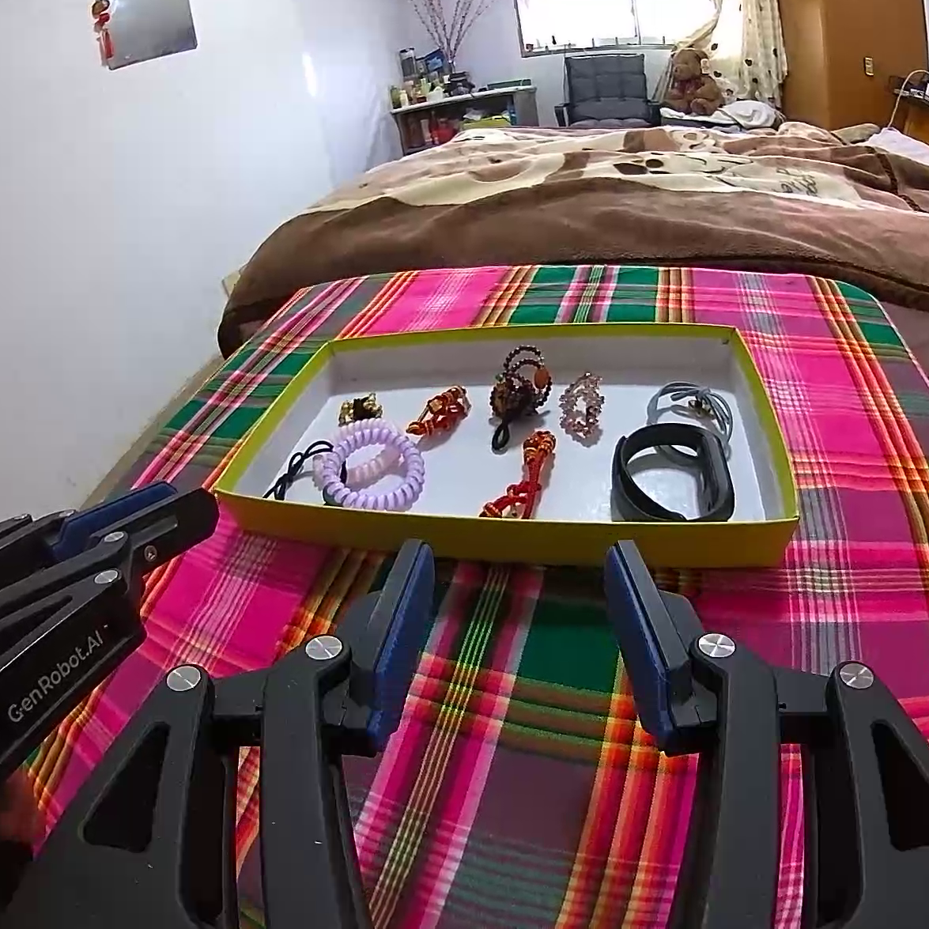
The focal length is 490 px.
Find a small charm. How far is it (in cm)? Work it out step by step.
Location: (446, 409)
Edges: (419, 436), (465, 391)
Size in the image = √((465 − 419)² + (436 − 391)²) = 64 px
Actual size ≈ 3.9 cm
Depth = focal length × actual size ÷ size in the image = 490 × 3.9 ÷ 64 = 29.9 cm
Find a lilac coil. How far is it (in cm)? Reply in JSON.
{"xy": [384, 434], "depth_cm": 26.9}
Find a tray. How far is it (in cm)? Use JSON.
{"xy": [573, 527], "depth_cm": 18.3}
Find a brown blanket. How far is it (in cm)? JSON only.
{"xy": [793, 198], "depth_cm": 77.0}
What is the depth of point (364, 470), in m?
0.258
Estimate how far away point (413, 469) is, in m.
0.253
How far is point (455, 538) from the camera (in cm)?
20.1
